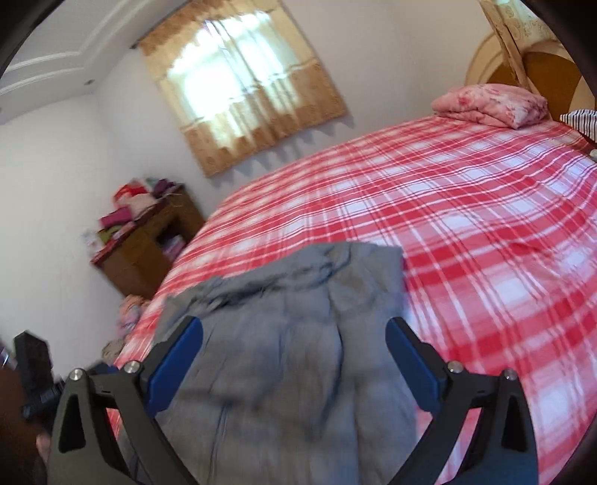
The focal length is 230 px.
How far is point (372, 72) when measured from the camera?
1.491m

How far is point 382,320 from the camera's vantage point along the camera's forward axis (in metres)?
0.246

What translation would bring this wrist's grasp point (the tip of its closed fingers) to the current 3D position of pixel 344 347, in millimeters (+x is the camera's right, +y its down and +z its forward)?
(59, 65, 107)

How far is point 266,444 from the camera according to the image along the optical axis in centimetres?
17.9

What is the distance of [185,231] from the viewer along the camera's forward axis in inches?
81.10

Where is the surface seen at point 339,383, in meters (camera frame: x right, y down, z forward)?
(0.050, 0.129, 0.202)

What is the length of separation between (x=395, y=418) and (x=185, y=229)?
2241 mm

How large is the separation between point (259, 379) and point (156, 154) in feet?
9.263

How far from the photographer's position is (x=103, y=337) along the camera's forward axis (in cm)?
138.1

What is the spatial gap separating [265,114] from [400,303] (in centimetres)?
214.3

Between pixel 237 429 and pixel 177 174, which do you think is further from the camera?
pixel 177 174

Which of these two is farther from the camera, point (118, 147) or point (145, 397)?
point (118, 147)

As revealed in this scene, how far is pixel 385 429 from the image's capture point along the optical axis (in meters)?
0.144

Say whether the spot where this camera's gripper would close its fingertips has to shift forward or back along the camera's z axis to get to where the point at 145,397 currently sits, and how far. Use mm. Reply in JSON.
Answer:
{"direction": "back", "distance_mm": 72}

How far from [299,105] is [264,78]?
44.2cm

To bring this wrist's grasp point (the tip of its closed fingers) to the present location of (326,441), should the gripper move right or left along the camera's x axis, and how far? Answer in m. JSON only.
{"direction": "right", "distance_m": 0.033}

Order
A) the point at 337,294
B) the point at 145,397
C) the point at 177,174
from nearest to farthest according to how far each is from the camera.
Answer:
the point at 145,397 → the point at 337,294 → the point at 177,174

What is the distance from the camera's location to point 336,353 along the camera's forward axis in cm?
23.3

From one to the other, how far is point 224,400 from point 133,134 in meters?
3.128

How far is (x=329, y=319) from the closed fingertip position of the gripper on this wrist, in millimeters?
170

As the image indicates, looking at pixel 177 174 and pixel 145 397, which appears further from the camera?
pixel 177 174

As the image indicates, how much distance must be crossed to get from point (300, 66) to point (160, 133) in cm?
169.4

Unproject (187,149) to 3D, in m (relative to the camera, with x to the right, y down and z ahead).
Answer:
(-1.134, -1.178, 2.117)

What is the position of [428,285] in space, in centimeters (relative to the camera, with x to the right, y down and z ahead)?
(18.6, 3.9, 26.6)

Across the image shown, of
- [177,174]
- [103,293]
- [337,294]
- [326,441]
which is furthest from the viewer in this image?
[177,174]

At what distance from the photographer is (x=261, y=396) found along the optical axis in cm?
23.3

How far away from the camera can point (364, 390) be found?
179 millimetres
